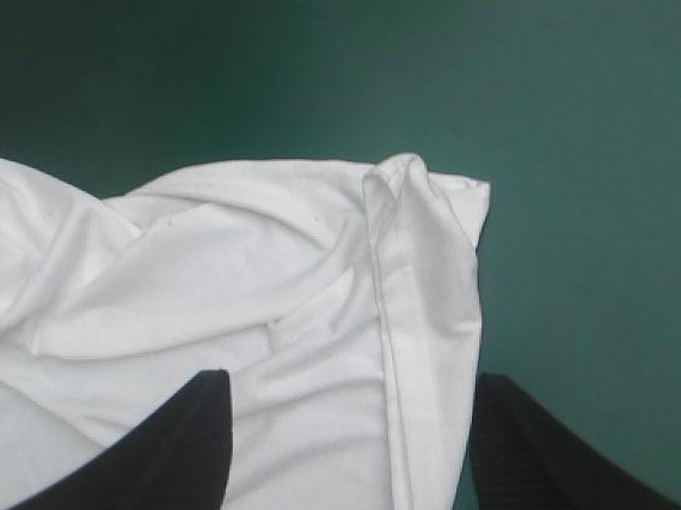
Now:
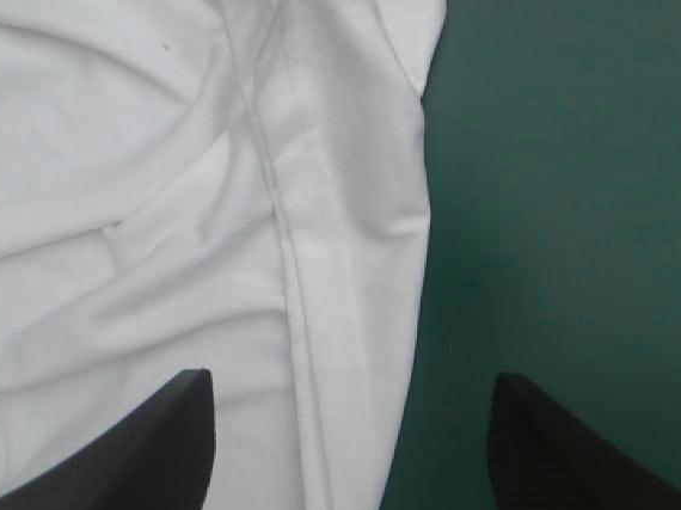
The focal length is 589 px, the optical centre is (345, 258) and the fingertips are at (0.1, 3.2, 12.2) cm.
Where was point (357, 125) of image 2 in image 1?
[436, 264]
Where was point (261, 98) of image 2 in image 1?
[380, 246]
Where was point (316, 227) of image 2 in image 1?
[406, 326]
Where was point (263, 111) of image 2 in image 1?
[380, 254]
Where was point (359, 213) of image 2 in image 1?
[434, 318]
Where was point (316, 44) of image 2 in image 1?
[413, 219]
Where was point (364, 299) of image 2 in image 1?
[437, 374]
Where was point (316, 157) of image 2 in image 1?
[408, 282]
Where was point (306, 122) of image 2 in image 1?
[404, 261]
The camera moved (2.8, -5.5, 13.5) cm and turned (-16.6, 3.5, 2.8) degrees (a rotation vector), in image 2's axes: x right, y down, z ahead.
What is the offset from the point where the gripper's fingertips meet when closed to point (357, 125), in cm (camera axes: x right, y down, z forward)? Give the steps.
Same point in image 1: (436, 264)
Lens distortion: small
With the camera's turn undone = (436, 264) rotated by (16.6, -3.5, -2.8) degrees = (398, 86)
Shift in x = 398 - 357 = 41 px
Pixels from centre = 398 - 345 = 53 px
Depth = (focal length * move right - pixels from centre * move ahead) / shift = (589 * 2.8 - 53 * 13.5) / 41 = (1649.2 - 715.5) / 41 = 933.7 / 41 = 22.8 cm
Right of the camera = (x - centre x) * depth / focal length = (357 - 345) * 22.8 / 589 = 0.5 cm
Down from the camera = (y - centre y) * depth / focal length = (125 - 258) * 22.8 / 589 = -5.1 cm
Offset = (right, down, depth) - fingertips = (0.5, -5.1, 22.8) - (0.1, 3.2, 12.2) = (0.4, -8.3, 10.6) cm
Would the fingertips close on that exact spot? no
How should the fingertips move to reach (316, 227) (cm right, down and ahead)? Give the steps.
Same point in image 1: (406, 326)
Lens distortion: small
With the camera's turn undone = (406, 326) rotated by (16.6, -3.5, -2.8) degrees = (369, 152)
Shift in y = 152 - 227 = -75 px
Pixels from centre = 152 - 258 = -106 px
Depth = (focal length * move down - pixels from centre * move ahead) / shift = (589 * (-5.5) - (-106) * 13.5) / (-75) = (-3239.5 - (-1431)) / (-75) = -1808.5 / (-75) = 24.1 cm
Right of the camera = (x - centre x) * depth / focal length = (316 - 345) * 24.1 / 589 = -1.2 cm
Down from the camera = (y - centre y) * depth / focal length = (227 - 258) * 24.1 / 589 = -1.3 cm
Offset = (right, down, depth) - fingertips = (-1.2, -1.3, 24.1) - (0.1, 3.2, 12.2) = (-1.3, -4.5, 11.9) cm
Would the fingertips close on that exact spot? no
